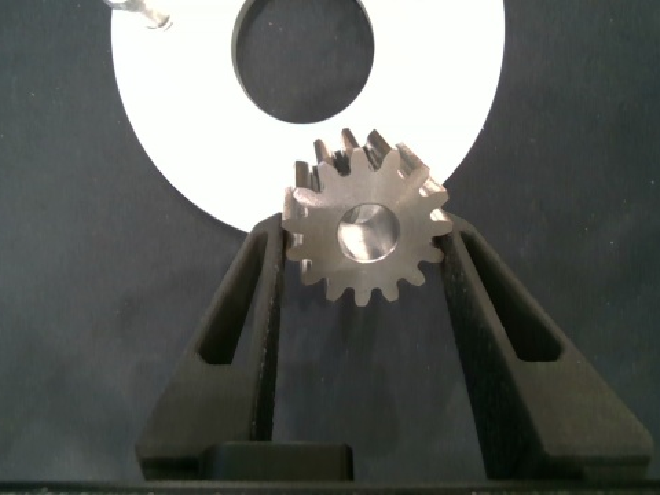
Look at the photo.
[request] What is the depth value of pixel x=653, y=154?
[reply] 16.2 centimeters
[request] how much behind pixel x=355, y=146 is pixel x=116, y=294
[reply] 6.9 centimeters
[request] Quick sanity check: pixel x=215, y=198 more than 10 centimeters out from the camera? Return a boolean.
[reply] True
